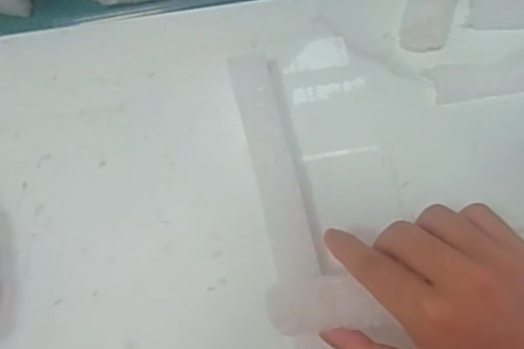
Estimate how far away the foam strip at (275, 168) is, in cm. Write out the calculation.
Opposite edges: (249, 53), (303, 278)
Actual size ≈ 14.7 cm
Size in the image = √((303 − 249)² + (278 − 53)²) = 231 px
Focal length ≈ 610 px
Depth = focal length × actual size ÷ size in the image = 610 × 14.7 ÷ 231 = 38.8 cm
